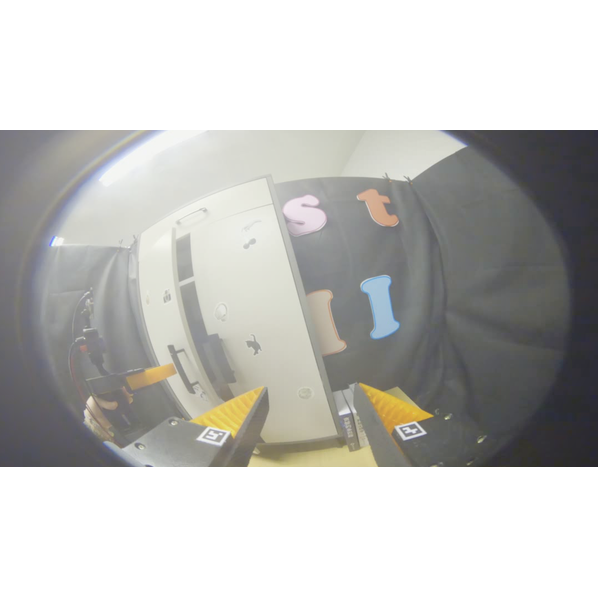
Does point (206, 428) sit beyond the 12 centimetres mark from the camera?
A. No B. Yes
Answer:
A
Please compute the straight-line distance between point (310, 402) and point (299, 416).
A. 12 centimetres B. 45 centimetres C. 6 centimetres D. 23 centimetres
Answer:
C
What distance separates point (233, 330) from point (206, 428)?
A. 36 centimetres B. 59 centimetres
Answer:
A
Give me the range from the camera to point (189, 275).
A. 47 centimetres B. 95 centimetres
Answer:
A
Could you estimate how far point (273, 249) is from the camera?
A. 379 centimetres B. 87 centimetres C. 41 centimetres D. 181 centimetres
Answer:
C
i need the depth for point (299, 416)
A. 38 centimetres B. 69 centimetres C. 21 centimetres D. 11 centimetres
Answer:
A
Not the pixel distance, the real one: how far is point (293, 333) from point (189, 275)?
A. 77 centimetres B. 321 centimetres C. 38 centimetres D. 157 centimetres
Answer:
C
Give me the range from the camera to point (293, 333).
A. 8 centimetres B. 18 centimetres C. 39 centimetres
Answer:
C
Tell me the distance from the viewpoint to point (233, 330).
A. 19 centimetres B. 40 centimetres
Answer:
B
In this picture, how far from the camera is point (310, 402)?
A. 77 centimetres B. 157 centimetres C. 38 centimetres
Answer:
C
